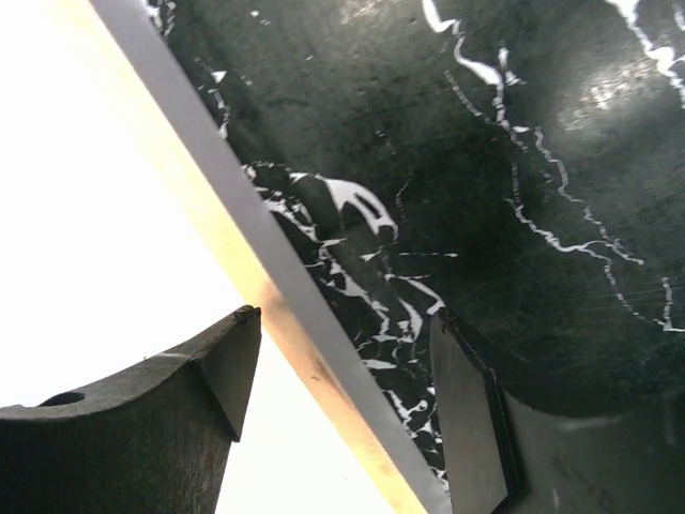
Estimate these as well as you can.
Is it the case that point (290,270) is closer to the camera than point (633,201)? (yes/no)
No
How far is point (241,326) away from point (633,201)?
0.117m
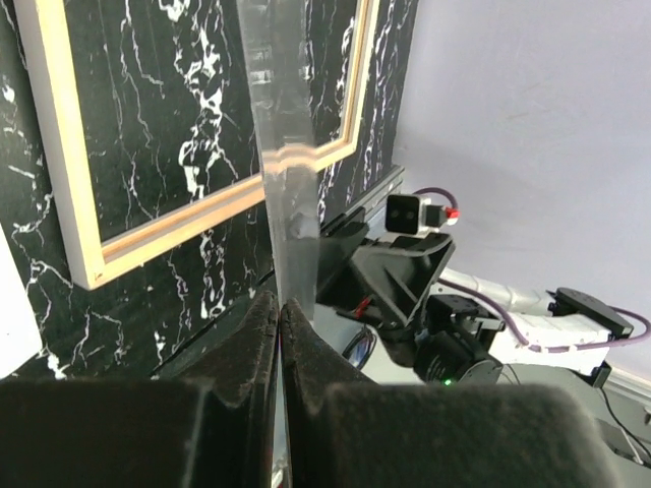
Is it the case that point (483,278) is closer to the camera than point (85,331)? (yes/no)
No
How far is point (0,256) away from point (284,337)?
0.239m
